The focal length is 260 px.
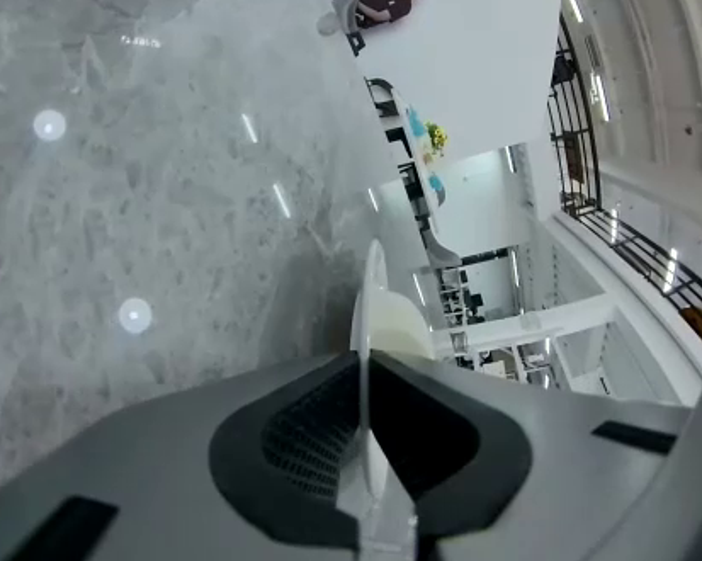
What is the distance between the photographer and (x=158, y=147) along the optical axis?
7.0cm

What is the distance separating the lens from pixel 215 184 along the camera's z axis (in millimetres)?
94

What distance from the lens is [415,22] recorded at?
176.0cm

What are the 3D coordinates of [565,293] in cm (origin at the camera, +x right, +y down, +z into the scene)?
(359.2, 37.7, 363.2)

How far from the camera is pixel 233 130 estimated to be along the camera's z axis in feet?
0.343

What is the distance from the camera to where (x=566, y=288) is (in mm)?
3505

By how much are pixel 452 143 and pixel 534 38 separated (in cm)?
152.8

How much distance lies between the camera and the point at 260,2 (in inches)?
4.88

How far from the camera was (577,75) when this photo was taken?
98.02 inches

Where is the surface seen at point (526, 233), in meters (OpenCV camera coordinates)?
(3.863, -0.890, 4.917)

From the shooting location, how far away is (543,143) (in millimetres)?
3134

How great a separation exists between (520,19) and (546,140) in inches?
86.54

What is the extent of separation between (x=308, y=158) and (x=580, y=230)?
14.835ft

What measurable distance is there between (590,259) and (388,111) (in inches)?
126.23

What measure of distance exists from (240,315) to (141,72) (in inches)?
4.02

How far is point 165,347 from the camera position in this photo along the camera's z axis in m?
0.070

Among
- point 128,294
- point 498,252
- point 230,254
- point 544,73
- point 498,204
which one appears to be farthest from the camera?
point 498,252

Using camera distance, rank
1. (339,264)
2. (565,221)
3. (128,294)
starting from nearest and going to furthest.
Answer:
1. (128,294)
2. (339,264)
3. (565,221)

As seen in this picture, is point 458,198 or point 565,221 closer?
point 565,221

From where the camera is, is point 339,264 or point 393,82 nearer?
point 339,264

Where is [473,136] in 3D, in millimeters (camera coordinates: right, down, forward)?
(1383, -1558, 2379)

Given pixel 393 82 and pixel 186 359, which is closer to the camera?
pixel 186 359

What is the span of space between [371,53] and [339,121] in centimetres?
287.7
